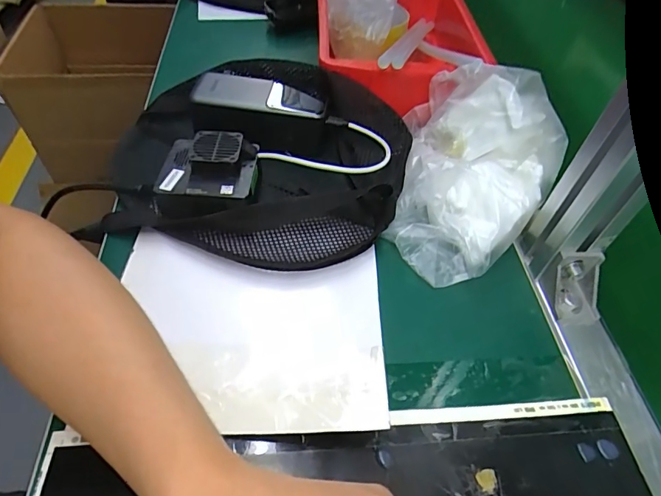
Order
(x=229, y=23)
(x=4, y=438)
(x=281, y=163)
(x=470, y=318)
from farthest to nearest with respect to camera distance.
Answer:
(x=4, y=438) → (x=229, y=23) → (x=281, y=163) → (x=470, y=318)

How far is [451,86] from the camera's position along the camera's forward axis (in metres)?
0.41

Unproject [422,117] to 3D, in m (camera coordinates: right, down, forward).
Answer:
(0.092, -0.130, 0.447)

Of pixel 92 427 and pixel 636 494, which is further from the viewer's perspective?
pixel 636 494

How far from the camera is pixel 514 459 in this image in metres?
0.27

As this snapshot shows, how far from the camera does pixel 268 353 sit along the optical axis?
1.015 ft

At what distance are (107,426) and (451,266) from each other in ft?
0.86

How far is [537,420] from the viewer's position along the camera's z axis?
0.29 metres

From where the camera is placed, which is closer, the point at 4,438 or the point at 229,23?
the point at 229,23

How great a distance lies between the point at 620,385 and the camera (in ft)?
1.03

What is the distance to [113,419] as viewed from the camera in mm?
223

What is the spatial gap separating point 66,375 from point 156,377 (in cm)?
4.6

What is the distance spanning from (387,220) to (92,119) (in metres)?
0.67

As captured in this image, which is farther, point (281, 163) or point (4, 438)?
point (4, 438)

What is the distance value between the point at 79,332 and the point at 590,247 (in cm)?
34.6

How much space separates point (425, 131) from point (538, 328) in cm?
21.0

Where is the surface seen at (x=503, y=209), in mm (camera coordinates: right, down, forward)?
(136, -30, 352)

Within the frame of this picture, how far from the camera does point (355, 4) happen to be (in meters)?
0.49

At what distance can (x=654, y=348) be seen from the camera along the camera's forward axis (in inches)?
29.73

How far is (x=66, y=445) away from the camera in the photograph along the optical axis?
0.27 m

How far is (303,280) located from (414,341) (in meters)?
0.10

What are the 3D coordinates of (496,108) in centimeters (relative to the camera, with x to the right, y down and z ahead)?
(14.2, -12.0, 38.4)

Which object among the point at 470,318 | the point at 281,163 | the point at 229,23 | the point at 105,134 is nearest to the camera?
the point at 470,318
